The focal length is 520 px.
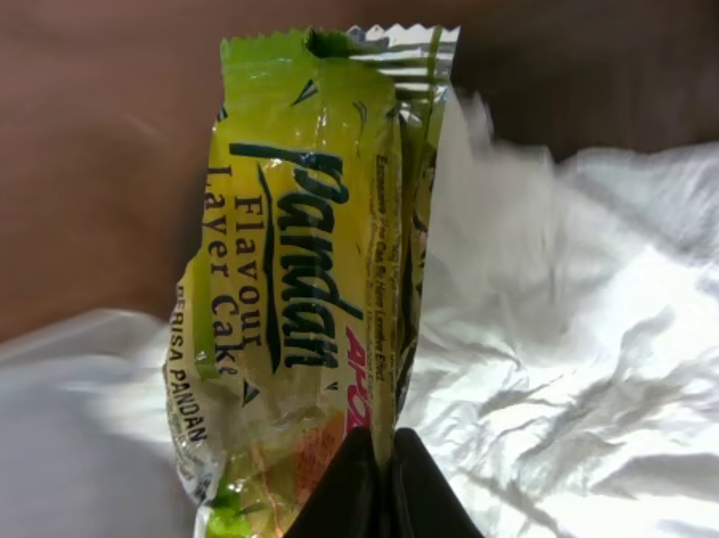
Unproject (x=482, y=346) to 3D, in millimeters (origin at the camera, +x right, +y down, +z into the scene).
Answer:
(34, 21, 141)

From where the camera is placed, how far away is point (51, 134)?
0.673ft

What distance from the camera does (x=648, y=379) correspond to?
0.135m

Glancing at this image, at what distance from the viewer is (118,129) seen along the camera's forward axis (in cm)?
19.8

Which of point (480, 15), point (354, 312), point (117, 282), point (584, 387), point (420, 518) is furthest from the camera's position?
point (117, 282)

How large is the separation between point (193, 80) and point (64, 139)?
5.8 cm

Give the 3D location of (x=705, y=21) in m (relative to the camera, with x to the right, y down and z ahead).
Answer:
(0.104, -0.074, 0.150)

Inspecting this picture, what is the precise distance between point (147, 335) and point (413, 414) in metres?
0.098

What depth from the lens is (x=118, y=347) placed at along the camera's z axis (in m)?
0.187

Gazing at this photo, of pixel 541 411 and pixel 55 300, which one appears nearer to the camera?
pixel 541 411

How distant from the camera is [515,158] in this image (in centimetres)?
14.8

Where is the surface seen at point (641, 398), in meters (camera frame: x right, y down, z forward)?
(0.075, 0.035, 0.134)

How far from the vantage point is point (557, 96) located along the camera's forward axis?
15.9cm

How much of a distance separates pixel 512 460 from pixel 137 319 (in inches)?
5.25

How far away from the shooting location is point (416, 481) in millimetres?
69

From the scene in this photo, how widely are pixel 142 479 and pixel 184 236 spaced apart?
88mm

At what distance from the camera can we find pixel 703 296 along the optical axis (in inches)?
5.29

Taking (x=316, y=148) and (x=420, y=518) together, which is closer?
(x=420, y=518)

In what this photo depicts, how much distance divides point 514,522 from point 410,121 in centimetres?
11.4

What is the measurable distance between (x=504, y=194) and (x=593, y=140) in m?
0.039

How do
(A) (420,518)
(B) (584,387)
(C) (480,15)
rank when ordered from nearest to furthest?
(A) (420,518) < (B) (584,387) < (C) (480,15)

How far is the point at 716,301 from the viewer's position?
0.442 ft

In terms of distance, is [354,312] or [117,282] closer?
[354,312]
